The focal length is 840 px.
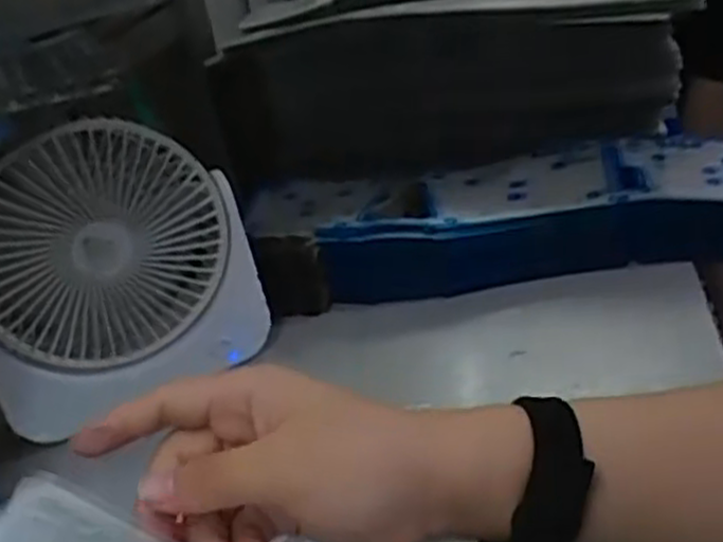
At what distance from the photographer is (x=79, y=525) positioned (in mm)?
318

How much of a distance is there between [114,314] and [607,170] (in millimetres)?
398

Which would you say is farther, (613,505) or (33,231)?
(33,231)

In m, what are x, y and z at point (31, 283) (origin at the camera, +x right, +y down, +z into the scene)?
(-0.217, 0.008, 0.556)

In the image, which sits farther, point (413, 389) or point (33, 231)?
point (413, 389)

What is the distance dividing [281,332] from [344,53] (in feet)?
0.954

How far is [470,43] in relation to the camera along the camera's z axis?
726mm

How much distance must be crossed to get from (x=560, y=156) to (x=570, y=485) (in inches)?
17.17

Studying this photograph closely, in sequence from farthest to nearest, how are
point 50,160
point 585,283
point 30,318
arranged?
1. point 585,283
2. point 30,318
3. point 50,160

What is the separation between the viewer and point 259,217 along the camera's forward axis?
741 millimetres

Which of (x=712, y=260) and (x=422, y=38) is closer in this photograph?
(x=712, y=260)

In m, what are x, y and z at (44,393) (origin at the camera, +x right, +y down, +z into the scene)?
(-0.212, 0.082, 0.565)

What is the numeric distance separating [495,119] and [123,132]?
368mm

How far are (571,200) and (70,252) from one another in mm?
374

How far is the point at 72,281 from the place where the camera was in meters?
0.550

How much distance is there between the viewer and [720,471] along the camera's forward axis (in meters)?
0.340

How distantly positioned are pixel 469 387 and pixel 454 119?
0.915ft

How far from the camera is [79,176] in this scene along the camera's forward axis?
1.747 ft

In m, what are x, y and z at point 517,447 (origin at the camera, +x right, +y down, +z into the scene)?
(0.063, 0.071, 0.337)

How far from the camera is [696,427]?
13.77 inches

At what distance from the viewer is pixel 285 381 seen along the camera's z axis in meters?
0.343

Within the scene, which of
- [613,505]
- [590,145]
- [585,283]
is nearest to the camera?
[613,505]

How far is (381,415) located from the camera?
1.140 ft
